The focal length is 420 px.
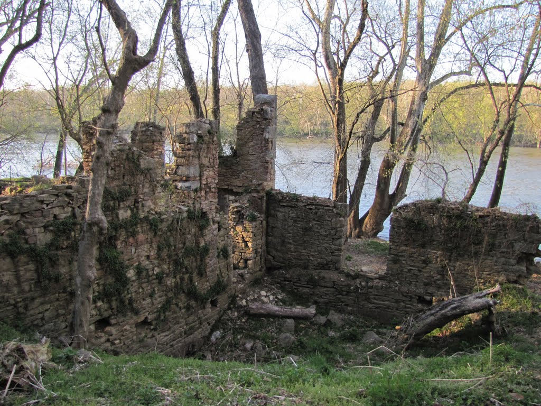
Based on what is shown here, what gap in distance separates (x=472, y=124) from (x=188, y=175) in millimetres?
12709

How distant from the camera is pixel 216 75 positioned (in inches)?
619

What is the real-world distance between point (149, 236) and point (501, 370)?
221 inches

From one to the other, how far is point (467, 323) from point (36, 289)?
7.52 meters

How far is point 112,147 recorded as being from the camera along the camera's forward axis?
6.74 m

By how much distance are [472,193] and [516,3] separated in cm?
612

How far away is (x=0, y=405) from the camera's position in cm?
389

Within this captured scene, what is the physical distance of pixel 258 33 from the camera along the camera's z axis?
14539mm

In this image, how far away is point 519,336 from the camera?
7578mm

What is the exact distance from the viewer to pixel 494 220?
9.12 m

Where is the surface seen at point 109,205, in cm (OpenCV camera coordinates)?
(-256, 4, 673)

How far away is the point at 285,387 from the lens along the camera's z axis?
502 centimetres

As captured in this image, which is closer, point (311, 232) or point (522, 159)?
point (311, 232)

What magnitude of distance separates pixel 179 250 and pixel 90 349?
2332 mm

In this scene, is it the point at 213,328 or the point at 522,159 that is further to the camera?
the point at 522,159

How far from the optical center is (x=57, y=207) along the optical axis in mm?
6043

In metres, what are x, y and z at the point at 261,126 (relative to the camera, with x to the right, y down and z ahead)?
(-0.25, -2.19, 12.09)

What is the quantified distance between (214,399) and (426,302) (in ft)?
22.1

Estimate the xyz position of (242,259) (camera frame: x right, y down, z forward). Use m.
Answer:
(-0.70, 1.41, 10.53)

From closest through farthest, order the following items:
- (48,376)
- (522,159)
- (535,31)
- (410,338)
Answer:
(48,376), (410,338), (535,31), (522,159)

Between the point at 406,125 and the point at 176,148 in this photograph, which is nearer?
the point at 176,148

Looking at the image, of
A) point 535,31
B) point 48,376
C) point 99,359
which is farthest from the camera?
point 535,31

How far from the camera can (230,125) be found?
2122 cm
